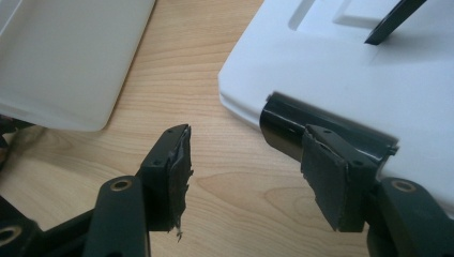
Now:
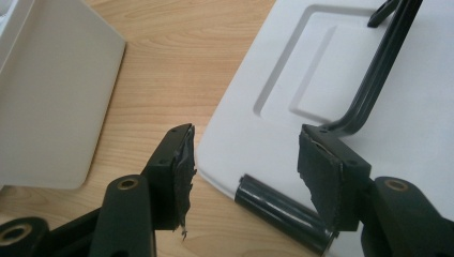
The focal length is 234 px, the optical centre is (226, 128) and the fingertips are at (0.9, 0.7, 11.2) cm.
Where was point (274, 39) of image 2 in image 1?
out of view
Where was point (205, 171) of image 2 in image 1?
[226, 95]
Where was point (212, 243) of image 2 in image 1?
[230, 181]
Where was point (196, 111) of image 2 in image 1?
[223, 49]
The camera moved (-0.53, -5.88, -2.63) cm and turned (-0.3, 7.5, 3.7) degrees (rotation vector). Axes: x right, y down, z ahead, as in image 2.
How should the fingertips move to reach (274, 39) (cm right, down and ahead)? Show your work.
Same point in image 1: out of view, so can't triangulate
Depth ≈ 20.4 cm
Right of the camera = (x - centre x) * depth / focal length = (274 - 226) * 20.4 / 234 = 4.2 cm
Down from the camera = (y - centre y) * depth / focal length = (39 - 128) * 20.4 / 234 = -7.8 cm
From the fingertips = (right, down, depth) - fingertips = (4.2, -7.8, 20.4) - (0.9, 0.7, 11.2) = (3.3, -8.5, 9.2) cm
If I closed now, would that point be between the fingertips? no
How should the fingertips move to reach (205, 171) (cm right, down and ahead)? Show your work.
Same point in image 1: (226, 95)
Lens distortion: small
With the camera's turn undone = (226, 95) rotated by (0.3, -7.5, -3.7) degrees = (193, 95)
Parallax in y = 95 - 171 = -76 px
Pixels from centre = 95 - 128 = -33 px
Depth = (focal length * move down - pixels from centre * move ahead) / parallax = (234 * (-5.88) - (-33) * (-2.63)) / (-76) = (-1375.92 - 86.79) / (-76) = -1462.71 / (-76) = 19.2 cm
Right of the camera = (x - centre x) * depth / focal length = (205 - 226) * 19.2 / 234 = -1.7 cm
Down from the camera = (y - centre y) * depth / focal length = (171 - 128) * 19.2 / 234 = 3.5 cm
From the fingertips = (right, down, depth) - fingertips = (-1.7, 3.5, 19.2) - (0.9, 0.7, 11.2) = (-2.6, 2.8, 8.0) cm
If I closed now, would that point be between the fingertips? no
